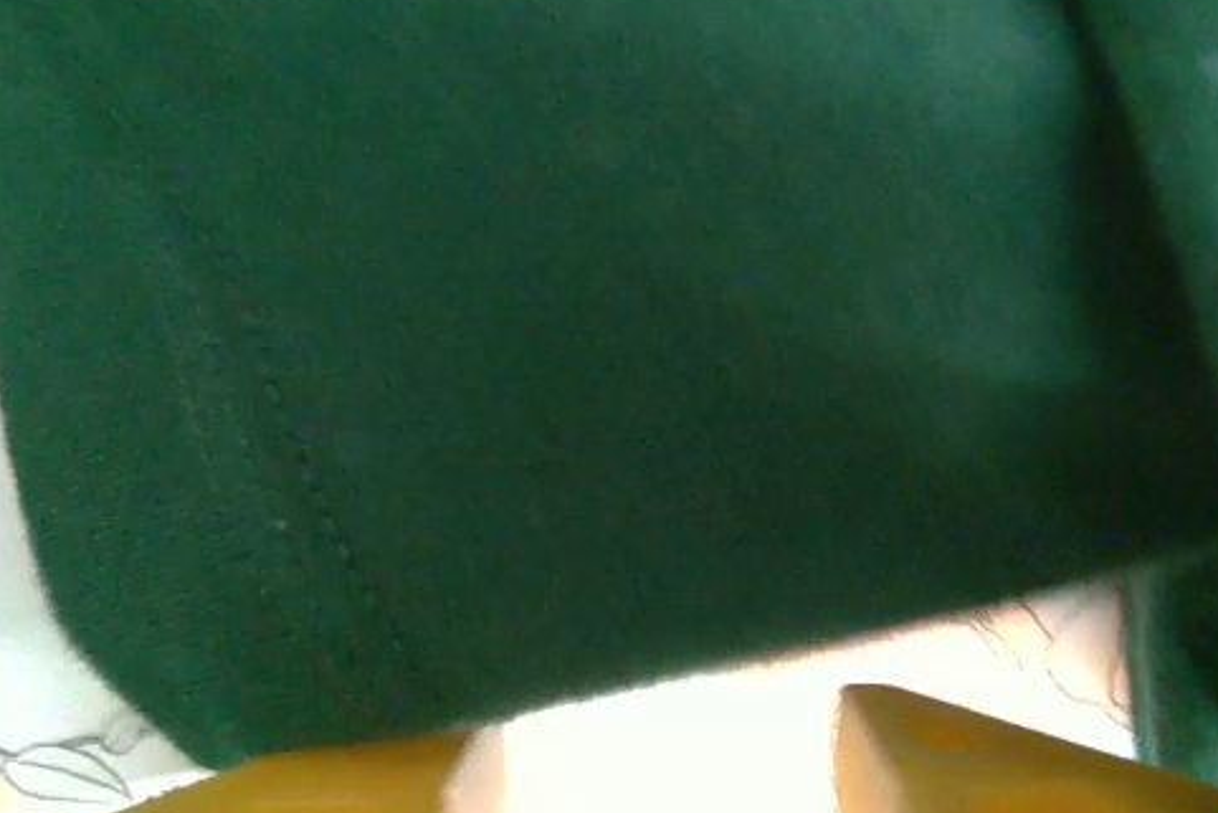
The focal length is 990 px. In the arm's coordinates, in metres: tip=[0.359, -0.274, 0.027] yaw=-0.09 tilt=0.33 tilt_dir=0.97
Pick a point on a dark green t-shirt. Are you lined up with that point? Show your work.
Dark green t-shirt: at (581, 226)
Going straight down, the gripper lands at: (657, 682)
Offset right in the image ≈ -0.007 m
Offset up in the image ≈ 0.048 m
Image right, in the arm's axes = (cos(yaw), sin(yaw)) = (cos(-0.09), sin(-0.09)) = (0.996, -0.090)
Image up, in the arm's axes = (-sin(yaw), cos(yaw)) = (0.090, 0.996)
Move = offset right × image right + offset up × image up = -0.007 × (0.996, -0.090) + 0.048 × (0.090, 0.996) = (-0.003, 0.048) m
Target = tip + move = (0.359, -0.274) + (-0.003, 0.048) = (0.356, -0.226) m
Length of the move = √((-0.003)² + 0.048²) = 0.048 m
Lined up (within 0.02 m)? 0.048 ≥ 0.02, so no
